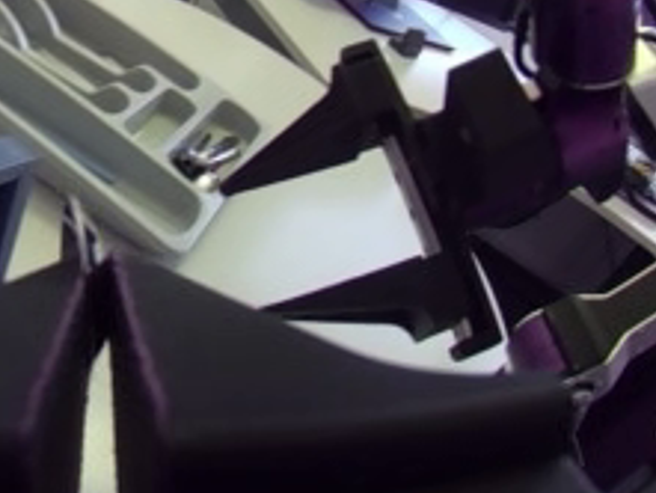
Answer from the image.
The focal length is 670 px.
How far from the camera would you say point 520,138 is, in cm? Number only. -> 25.3
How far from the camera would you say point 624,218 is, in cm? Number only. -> 143.8
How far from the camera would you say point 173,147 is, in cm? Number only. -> 60.7
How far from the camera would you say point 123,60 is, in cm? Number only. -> 73.4
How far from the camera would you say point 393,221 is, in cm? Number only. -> 82.9
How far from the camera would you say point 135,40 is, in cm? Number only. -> 72.6
